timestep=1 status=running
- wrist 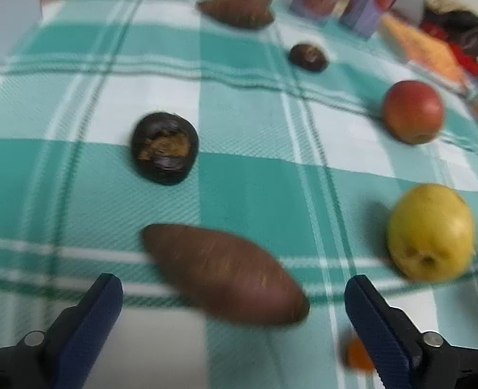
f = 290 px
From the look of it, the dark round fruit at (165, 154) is 16 cm from the camera.
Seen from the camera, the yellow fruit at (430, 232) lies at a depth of 15 cm.
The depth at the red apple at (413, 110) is 23 cm.
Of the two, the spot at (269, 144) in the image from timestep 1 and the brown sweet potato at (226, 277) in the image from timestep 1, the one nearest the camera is the brown sweet potato at (226, 277) in the image from timestep 1.
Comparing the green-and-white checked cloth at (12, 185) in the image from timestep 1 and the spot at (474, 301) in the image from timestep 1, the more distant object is the spot at (474, 301) in the image from timestep 1.
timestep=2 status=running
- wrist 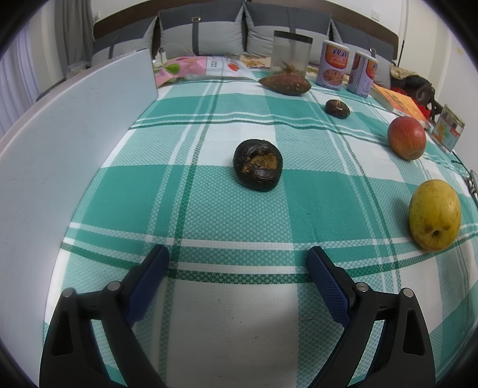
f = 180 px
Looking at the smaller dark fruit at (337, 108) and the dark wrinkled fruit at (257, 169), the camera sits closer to the dark wrinkled fruit.
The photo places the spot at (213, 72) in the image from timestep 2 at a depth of 31 cm.
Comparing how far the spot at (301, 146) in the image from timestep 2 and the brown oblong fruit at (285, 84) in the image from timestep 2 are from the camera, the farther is the brown oblong fruit at (285, 84) in the image from timestep 2.
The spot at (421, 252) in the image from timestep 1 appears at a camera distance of 15 cm.
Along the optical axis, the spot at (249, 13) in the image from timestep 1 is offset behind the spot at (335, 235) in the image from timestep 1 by 10 cm.
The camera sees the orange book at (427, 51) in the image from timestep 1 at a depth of 44 cm.
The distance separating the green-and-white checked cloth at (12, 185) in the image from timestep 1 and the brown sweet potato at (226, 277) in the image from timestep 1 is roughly 14 cm.
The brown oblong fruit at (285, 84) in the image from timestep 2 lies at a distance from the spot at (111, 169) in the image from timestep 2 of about 29 cm.
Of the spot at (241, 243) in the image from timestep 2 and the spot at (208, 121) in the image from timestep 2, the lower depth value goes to the spot at (241, 243) in the image from timestep 2.
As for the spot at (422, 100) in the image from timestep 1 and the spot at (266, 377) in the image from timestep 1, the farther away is the spot at (422, 100) in the image from timestep 1.
